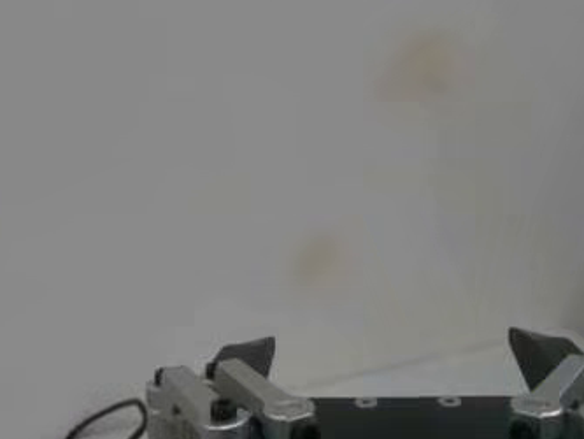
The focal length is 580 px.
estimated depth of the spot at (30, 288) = 67 cm
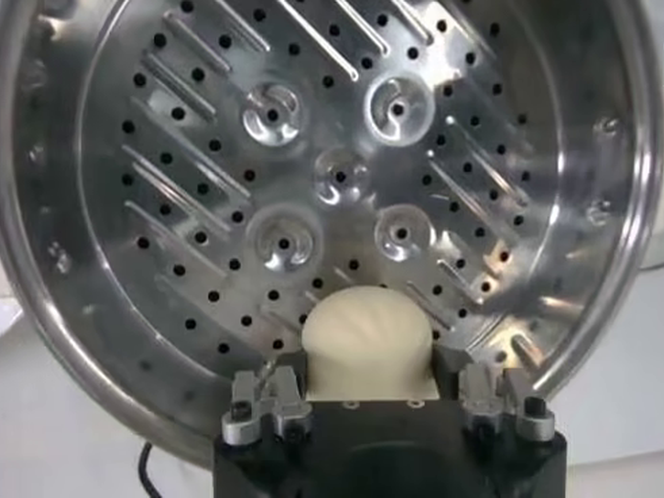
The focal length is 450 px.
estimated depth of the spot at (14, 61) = 17 cm
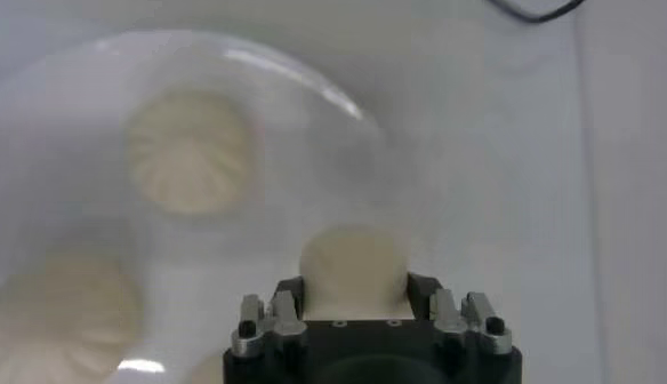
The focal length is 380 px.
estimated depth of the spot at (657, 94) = 37 cm
